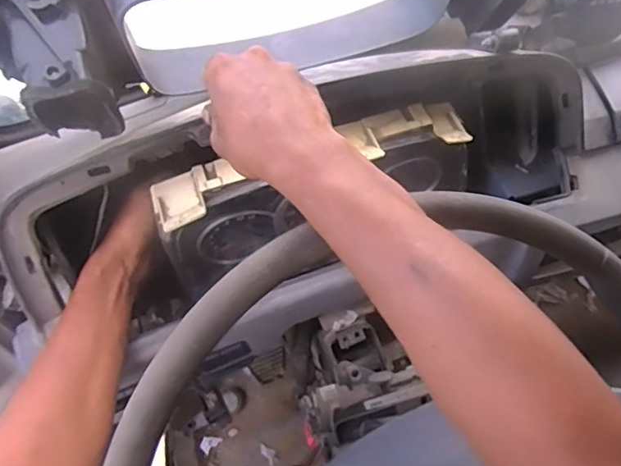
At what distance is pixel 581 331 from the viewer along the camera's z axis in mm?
1049

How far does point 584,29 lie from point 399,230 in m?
0.458

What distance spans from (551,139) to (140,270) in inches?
18.98

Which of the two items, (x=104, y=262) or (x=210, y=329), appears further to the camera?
(x=104, y=262)

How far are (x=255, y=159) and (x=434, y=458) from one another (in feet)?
0.867

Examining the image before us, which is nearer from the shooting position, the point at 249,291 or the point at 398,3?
the point at 249,291

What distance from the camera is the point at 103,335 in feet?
1.695

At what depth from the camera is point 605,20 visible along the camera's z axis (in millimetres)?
572

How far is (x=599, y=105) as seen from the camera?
0.575 meters

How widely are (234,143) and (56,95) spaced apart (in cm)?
18.4

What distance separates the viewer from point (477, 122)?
0.610 meters

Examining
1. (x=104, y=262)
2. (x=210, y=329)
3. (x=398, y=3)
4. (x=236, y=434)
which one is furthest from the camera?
(x=236, y=434)

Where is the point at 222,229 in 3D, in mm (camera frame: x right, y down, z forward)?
(-91, -7, 601)

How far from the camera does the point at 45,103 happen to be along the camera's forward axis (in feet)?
1.526

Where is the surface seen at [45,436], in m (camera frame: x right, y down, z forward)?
(-0.189, 0.146, 0.443)

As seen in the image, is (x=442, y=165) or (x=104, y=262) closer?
(x=104, y=262)

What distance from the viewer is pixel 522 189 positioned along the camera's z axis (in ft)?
2.138

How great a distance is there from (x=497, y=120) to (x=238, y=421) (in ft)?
2.514

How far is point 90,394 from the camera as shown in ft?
1.577

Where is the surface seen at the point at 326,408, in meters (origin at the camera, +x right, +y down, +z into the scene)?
(0.019, 0.163, 0.526)

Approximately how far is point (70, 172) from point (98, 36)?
0.122 metres

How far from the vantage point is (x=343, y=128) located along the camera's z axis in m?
0.575

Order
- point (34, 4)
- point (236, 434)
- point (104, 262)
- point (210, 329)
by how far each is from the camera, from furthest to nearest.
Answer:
point (236, 434) > point (104, 262) > point (34, 4) > point (210, 329)
